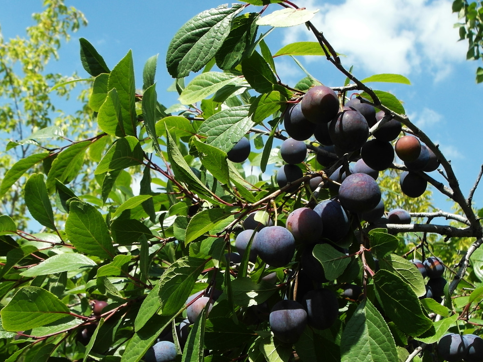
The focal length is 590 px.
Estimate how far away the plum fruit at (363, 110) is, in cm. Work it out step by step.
Endpoints: (350, 99), (376, 122)
Actual size ≈ 2.7 cm
Apparent size = √((376 - 350)² + (122 - 99)²) = 35 px
Distance from the camera = focal length × actual size / apparent size = 590 × 2.7 / 35 = 45.5 cm
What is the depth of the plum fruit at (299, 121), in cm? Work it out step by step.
Endpoints: (287, 109), (308, 138)
Actual size ≈ 2.6 cm
Apparent size = √((308 - 287)² + (138 - 109)²) = 36 px
Distance from the camera = focal length × actual size / apparent size = 590 × 2.6 / 36 = 42.6 cm
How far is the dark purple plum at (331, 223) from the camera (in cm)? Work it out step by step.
Endpoints: (325, 200), (339, 241)
Actual size ≈ 2.9 cm
Apparent size = √((339 - 325)² + (241 - 200)²) = 43 px
Distance from the camera = focal length × actual size / apparent size = 590 × 2.9 / 43 = 39.8 cm
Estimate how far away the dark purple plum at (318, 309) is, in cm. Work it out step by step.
Endpoints: (320, 288), (320, 329)
Actual size ≈ 2.7 cm
Apparent size = 329 - 288 = 41 px
Distance from the camera = focal length × actual size / apparent size = 590 × 2.7 / 41 = 38.9 cm
